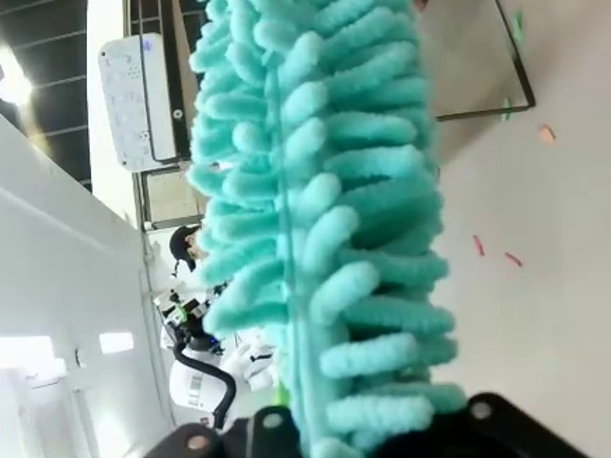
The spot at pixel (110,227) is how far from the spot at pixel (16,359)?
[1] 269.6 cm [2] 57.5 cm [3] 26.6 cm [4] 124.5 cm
1
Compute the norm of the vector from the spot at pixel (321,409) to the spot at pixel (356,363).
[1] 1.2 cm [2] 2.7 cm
1
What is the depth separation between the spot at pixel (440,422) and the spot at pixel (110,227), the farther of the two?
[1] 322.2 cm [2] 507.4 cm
2
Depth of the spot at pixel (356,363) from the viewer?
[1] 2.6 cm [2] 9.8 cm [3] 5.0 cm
2
